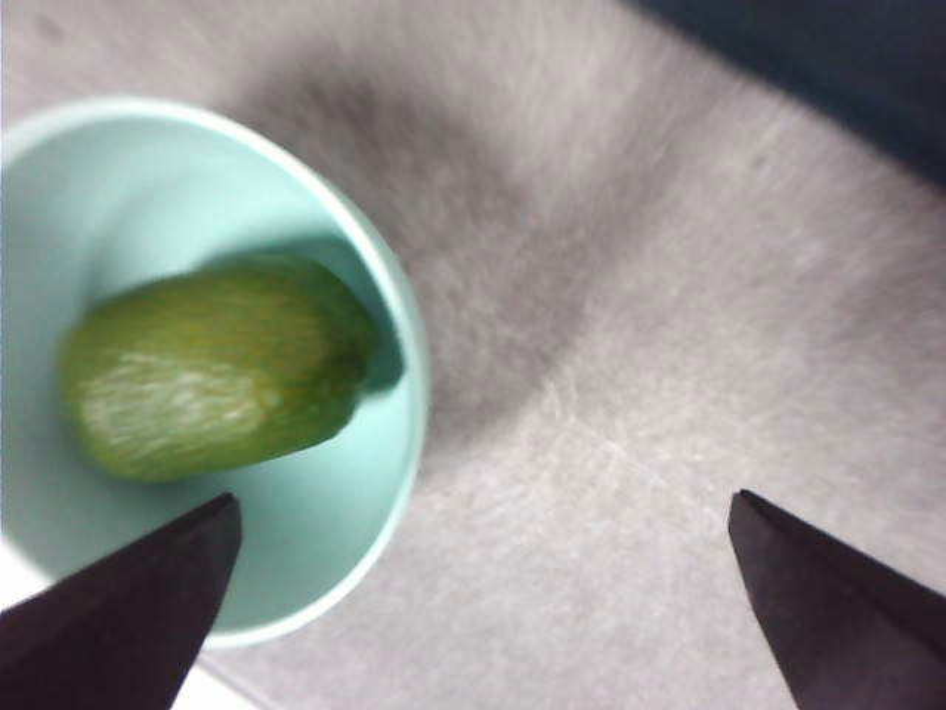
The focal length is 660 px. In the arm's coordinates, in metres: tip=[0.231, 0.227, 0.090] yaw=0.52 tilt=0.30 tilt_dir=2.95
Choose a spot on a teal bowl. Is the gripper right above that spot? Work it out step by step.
Teal bowl: at (129, 191)
Spot straight below the gripper: (541, 418)
Gap right in the image ≈ -0.101 m
Gap up in the image ≈ 0.059 m
Image right, in the arm's axes = (cos(yaw), sin(yaw)) = (cos(0.52), sin(0.52)) = (0.868, 0.497)
Image up, in the arm's axes = (-sin(yaw), cos(yaw)) = (-0.497, 0.868)
Move = gap right × image right + gap up × image up = -0.101 × (0.868, 0.497) + 0.059 × (-0.497, 0.868) = (-0.117, 0.001) m
Goal = tip + move = (0.231, 0.227) + (-0.117, 0.001) = (0.114, 0.228) m
Length of the move = √((-0.117)² + 0.001²) = 0.117 m
Lined up (within 0.02 m)? 0.117 ≥ 0.02, so no
